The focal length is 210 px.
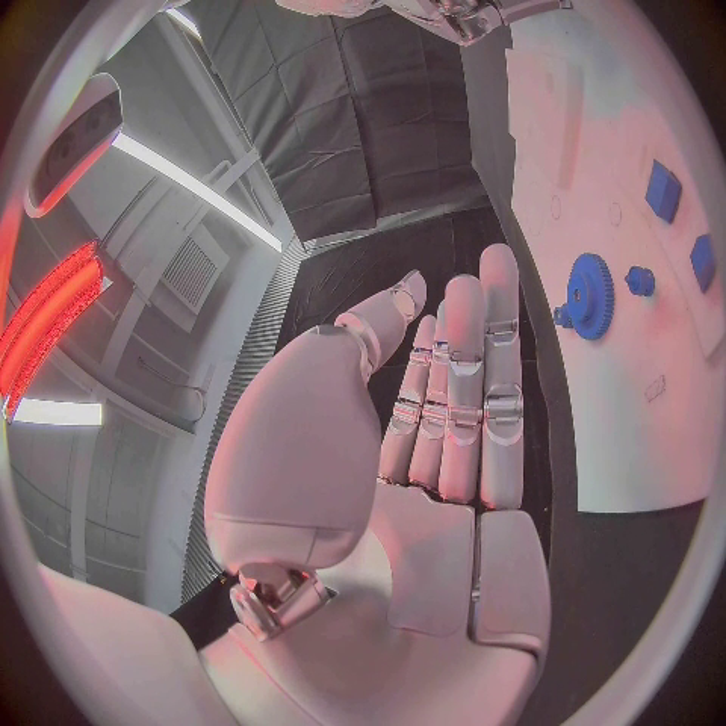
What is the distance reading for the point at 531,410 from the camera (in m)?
0.550

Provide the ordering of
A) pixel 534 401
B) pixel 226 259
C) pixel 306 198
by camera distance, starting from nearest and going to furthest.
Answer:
pixel 534 401 < pixel 306 198 < pixel 226 259

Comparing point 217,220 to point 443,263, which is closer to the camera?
point 443,263

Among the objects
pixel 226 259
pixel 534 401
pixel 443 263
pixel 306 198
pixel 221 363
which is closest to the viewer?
pixel 534 401

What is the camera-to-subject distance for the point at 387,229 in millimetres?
1142

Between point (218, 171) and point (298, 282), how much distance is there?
1623 millimetres

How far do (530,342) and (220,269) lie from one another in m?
2.500

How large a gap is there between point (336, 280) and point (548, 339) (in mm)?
1076

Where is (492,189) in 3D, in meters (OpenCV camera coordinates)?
(0.299, -0.335, 0.364)

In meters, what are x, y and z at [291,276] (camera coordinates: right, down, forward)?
(-0.560, -0.527, 1.387)

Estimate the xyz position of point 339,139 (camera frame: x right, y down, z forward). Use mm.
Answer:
(-150, -988, 852)

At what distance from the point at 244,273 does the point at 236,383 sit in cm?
119.9

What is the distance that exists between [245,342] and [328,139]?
1193 mm

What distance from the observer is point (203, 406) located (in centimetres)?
126.5

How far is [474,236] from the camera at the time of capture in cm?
87.5

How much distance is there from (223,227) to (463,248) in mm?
2269

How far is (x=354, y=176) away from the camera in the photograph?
3.249 ft

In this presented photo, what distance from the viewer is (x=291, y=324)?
1153 mm

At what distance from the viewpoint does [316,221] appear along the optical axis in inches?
47.80

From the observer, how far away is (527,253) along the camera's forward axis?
0.245 m

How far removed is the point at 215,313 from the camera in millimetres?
1657

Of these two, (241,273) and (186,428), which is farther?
(241,273)
